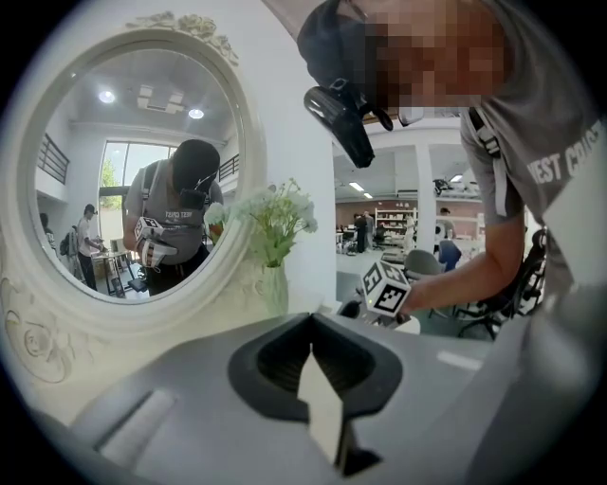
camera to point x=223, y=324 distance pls That's 0.245 metres.
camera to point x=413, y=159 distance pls That's 2.046 metres.
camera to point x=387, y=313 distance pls That's 0.232 metres.
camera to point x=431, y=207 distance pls That's 1.734 metres.
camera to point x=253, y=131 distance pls That's 0.299 metres.
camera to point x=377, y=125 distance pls That's 1.792 metres.
